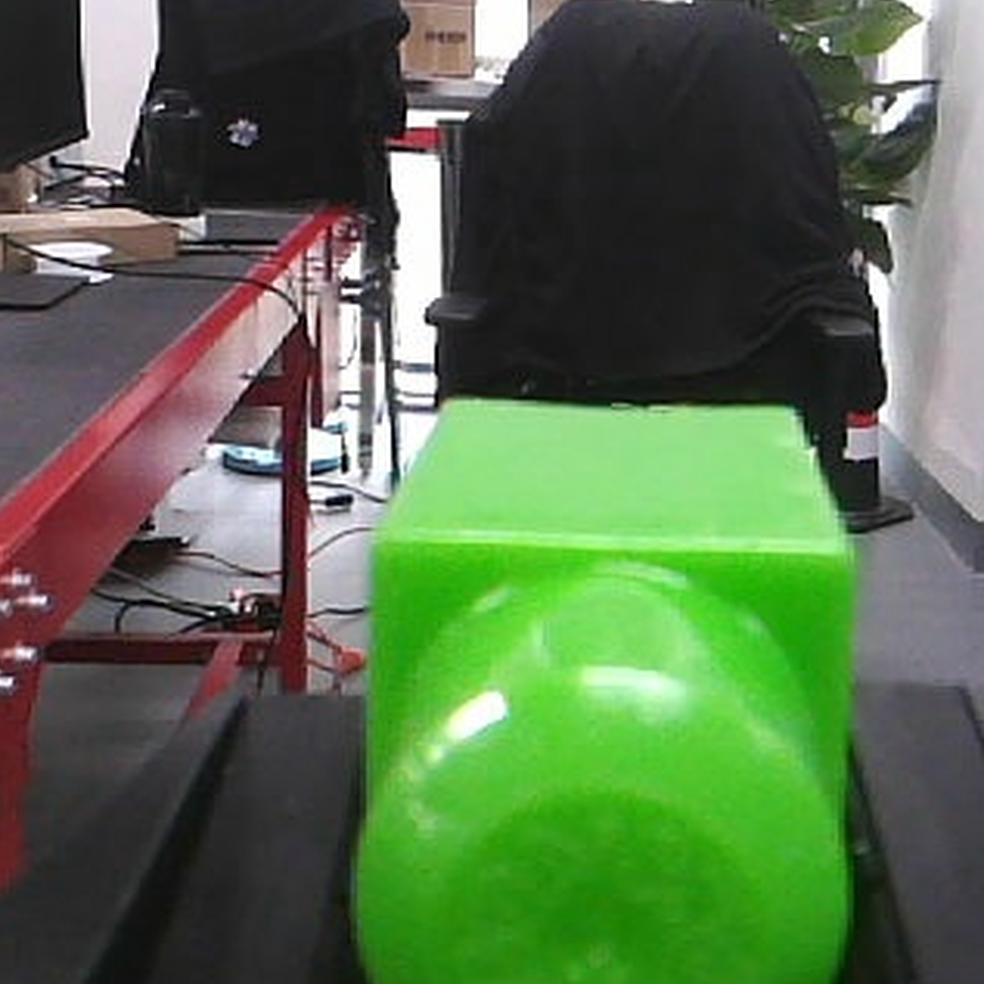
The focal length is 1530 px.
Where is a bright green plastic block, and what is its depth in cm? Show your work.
Pixel: (600, 858)
Edge pixels: (366, 782), (844, 792)
Span in the image = sqrt((844 - 366)**2 + (792 - 782)**2) = 478 px
Physical span ~ 2.7 cm
Depth = focal length * physical span / span in the image = 1530 * 2.7 / 478 = 8.6 cm
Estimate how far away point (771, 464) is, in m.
0.110
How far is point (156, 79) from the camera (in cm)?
257.2
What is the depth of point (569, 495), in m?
0.102
